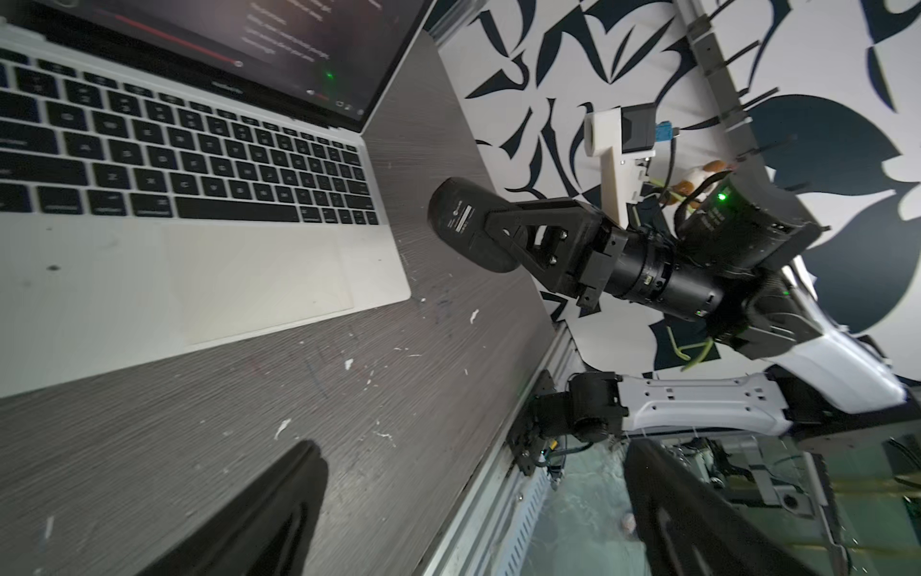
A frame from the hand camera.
How far is it, along the gripper's heading, from the fingertips to the silver laptop at pixel (196, 224)?
Answer:
Close to 174 mm.
What left/right and up/down correction puts the silver laptop at pixel (196, 224) dead ahead of the jaws?
Answer:
208 mm to the left and 10 mm up should do it.
